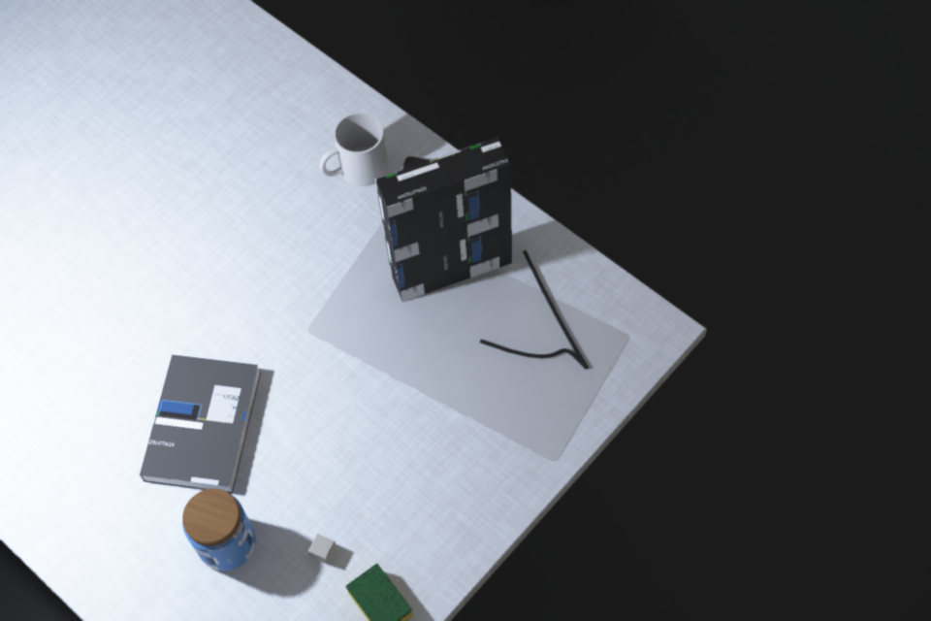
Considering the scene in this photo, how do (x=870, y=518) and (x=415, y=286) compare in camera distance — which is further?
(x=870, y=518)

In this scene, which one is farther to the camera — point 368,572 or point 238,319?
point 238,319

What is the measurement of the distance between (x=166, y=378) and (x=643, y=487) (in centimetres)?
118.9

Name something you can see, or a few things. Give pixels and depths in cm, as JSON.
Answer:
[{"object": "book", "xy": [201, 423], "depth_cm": 212.3}, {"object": "box", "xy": [447, 218], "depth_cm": 207.3}]

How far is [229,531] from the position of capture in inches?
76.57

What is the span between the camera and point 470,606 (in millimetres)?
2857

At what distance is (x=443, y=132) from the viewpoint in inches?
133.89

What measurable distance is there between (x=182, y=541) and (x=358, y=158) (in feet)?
2.187

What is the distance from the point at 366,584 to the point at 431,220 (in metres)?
0.533

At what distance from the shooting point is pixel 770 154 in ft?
10.949

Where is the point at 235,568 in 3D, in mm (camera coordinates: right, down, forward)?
(-335, 374, 2039)

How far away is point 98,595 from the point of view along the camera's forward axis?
2.035m

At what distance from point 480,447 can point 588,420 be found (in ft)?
0.555

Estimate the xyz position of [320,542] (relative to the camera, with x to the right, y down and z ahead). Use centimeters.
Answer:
(-21.0, 33.6, 202.9)

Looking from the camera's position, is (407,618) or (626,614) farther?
(626,614)

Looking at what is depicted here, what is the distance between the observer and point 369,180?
2.332 metres

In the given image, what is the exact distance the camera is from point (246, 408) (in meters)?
2.132

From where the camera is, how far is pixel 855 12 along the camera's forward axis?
3525 mm
